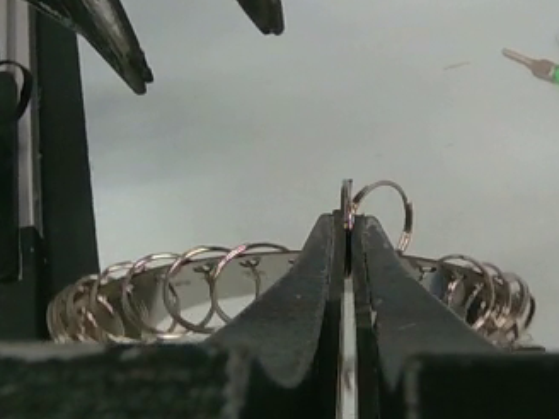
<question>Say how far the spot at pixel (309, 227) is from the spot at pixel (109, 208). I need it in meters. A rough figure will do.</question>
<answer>0.15 meters</answer>
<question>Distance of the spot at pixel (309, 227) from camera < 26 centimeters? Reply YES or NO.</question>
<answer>NO.</answer>
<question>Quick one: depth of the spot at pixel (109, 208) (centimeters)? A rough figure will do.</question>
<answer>Somewhere near 50 centimeters.</answer>
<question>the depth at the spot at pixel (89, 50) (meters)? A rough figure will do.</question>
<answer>Maybe 0.59 meters.</answer>
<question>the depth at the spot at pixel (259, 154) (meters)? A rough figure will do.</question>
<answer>I'd say 0.52 meters.</answer>
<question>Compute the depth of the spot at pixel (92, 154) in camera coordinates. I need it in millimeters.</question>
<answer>Estimated at 528 millimeters.</answer>
